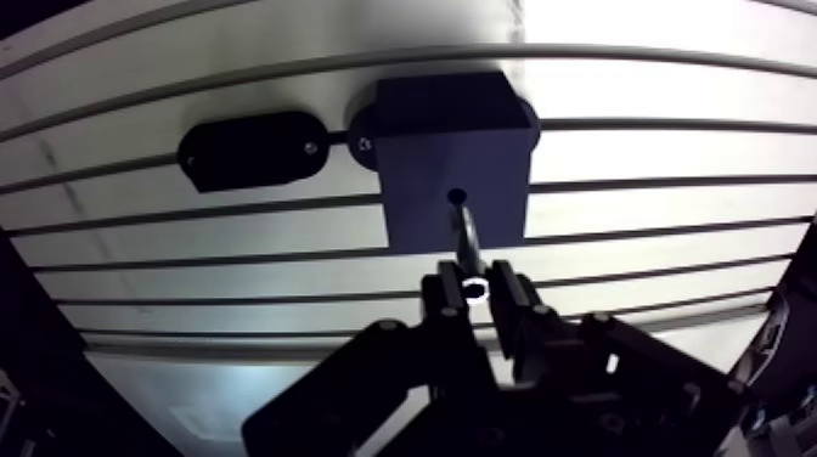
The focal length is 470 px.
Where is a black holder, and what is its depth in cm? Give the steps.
Pixel: (249, 150)
Edges: (250, 116), (259, 186)
Size in pixels = sqrt((259 - 250)^2 + (186 - 116)^2) = 71 px
Real size: about 4.5 cm
Depth = focal length * real size / size in pixels = 470 * 4.5 / 71 = 29.8 cm
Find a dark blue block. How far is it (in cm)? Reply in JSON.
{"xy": [420, 133], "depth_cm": 21.0}
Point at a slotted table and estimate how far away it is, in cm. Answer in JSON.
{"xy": [669, 158], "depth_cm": 28.9}
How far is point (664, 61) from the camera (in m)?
0.242
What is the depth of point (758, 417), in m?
2.732
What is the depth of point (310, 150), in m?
0.281
